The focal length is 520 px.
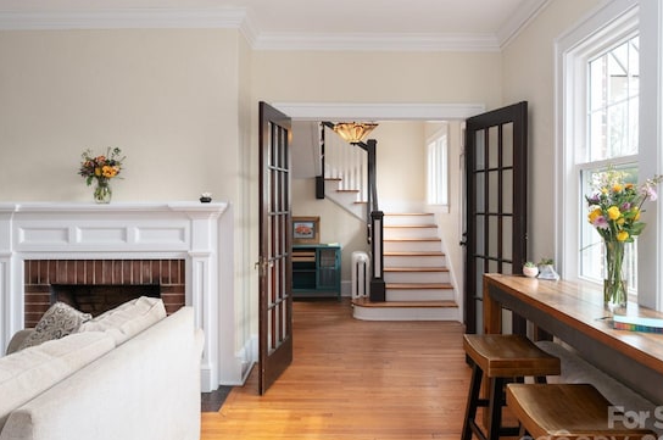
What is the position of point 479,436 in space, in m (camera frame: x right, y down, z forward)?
(0.74, 1.09, 2.58)

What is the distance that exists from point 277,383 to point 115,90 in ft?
8.42

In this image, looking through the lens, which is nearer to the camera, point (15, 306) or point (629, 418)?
point (629, 418)

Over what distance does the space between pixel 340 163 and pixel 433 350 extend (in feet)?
13.4

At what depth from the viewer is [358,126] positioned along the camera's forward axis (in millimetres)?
7345

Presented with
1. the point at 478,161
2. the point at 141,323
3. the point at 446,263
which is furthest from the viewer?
the point at 446,263

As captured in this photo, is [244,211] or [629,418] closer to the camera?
[629,418]

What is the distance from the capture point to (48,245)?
389 cm

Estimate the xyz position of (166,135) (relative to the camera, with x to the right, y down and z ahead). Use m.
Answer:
(-1.27, -0.65, 4.03)

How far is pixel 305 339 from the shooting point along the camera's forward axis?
522 cm

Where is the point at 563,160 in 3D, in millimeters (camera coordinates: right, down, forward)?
(1500, -385, 3302)

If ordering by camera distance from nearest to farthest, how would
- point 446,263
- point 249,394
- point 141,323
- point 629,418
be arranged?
point 629,418, point 141,323, point 249,394, point 446,263

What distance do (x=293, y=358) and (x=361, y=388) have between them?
3.07 ft

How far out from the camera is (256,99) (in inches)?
177

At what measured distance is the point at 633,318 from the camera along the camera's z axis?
75.3 inches

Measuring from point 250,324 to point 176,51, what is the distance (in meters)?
2.28

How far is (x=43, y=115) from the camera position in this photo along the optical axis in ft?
13.3

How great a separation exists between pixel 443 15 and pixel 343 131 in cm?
351

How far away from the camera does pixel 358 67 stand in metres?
4.49

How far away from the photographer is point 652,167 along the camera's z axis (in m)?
2.34

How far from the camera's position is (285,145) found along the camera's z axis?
4.38 m

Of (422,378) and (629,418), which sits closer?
(629,418)

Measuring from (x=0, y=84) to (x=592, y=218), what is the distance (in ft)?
13.9
